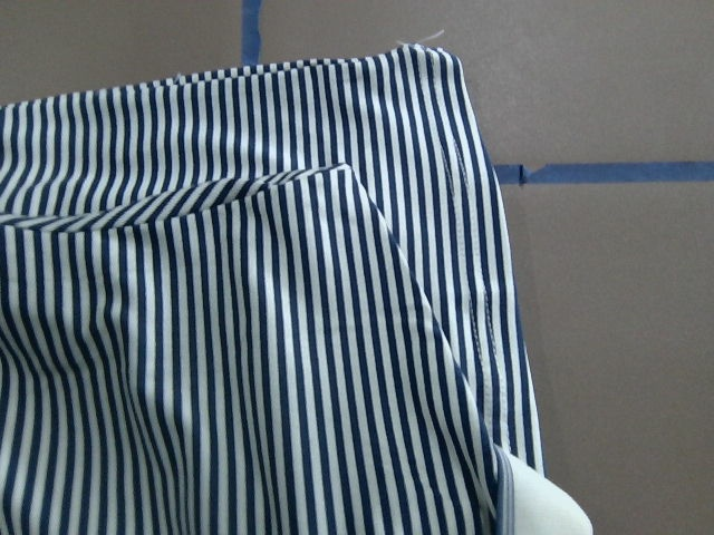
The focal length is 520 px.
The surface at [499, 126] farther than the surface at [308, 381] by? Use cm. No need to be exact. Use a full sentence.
The surface at [499, 126] sits deeper in the scene than the surface at [308, 381], by 5 cm.

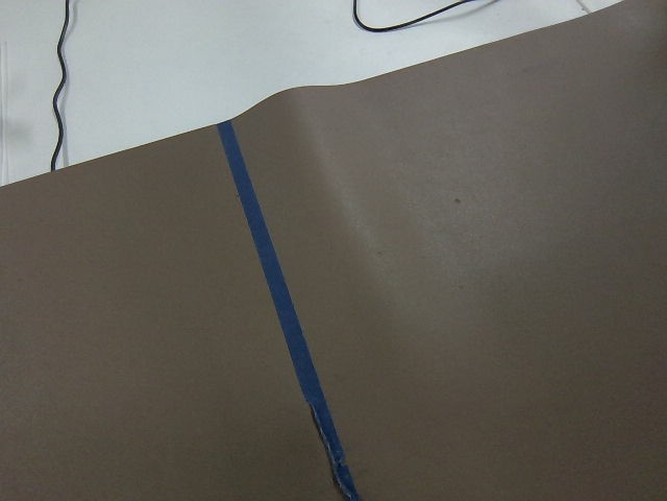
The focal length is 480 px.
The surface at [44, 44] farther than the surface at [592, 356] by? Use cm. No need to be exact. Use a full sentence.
The surface at [44, 44] sits deeper in the scene than the surface at [592, 356], by 29 cm.

